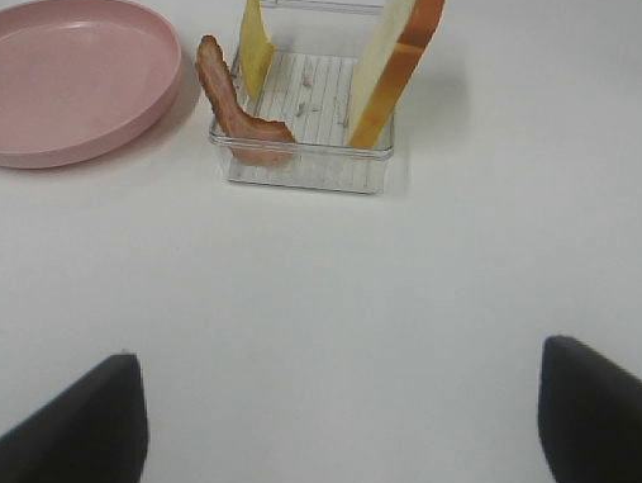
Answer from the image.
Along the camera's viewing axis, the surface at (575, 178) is 47.9 cm out.
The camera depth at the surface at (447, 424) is 36.0 cm.
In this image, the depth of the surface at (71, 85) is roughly 53.4 cm.
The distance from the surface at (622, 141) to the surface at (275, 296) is 30.9 cm.
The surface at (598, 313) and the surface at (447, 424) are 12.8 cm apart.
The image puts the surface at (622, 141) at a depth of 50.5 cm.
